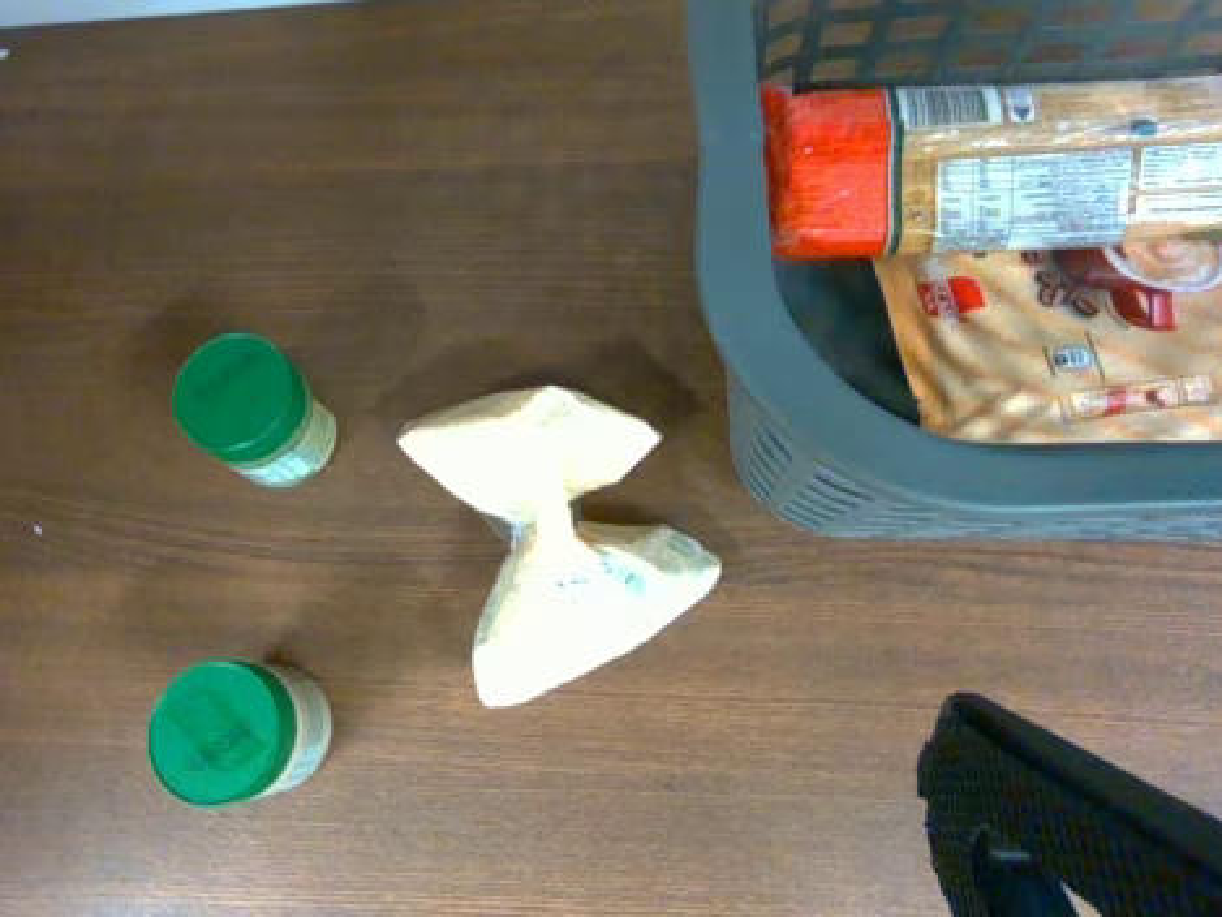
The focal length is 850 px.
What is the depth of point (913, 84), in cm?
44.2
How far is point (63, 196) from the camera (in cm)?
60.2
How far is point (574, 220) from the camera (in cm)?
54.4
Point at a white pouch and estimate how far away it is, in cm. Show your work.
Location: (519, 449)
Edge pixels: (520, 393), (609, 660)
Span in pixels = √((609 - 520)² + (660 - 393)²) = 281 px
Real span ≈ 14.4 cm
Distance from the camera = focal length × real span / span in pixels = 850 × 14.4 / 281 = 43.6 cm
